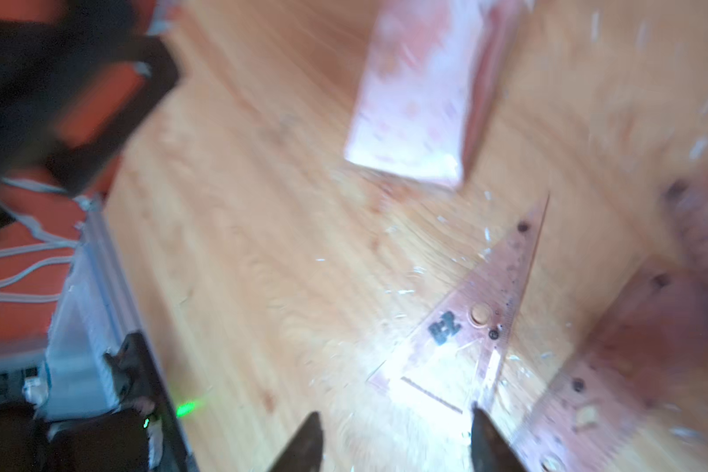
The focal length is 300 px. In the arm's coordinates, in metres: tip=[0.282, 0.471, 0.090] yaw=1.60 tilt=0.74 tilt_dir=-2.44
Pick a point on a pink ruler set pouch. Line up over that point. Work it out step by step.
Pink ruler set pouch: pixel (440, 43)
Going straight down, the gripper lands at: (461, 375)
Gap right in the image: about -0.002 m
Gap up in the image: about 0.158 m
Image right, in the arm's axes = (cos(yaw), sin(yaw)) = (cos(1.60), sin(1.60)) = (-0.029, 1.000)
Image up, in the arm's axes = (-sin(yaw), cos(yaw)) = (-1.000, -0.029)
Move = gap right * image right + gap up * image up = -0.002 * (-0.029, 1.000) + 0.158 * (-1.000, -0.029) = (-0.158, -0.007) m
New position = tip + move = (0.282, 0.471) + (-0.158, -0.007) = (0.124, 0.464) m
Length of the move = sqrt((-0.158)^2 + (-0.007)^2) = 0.158 m
Lined up to begin with (within 0.02 m)? 0.158 >= 0.02, so no
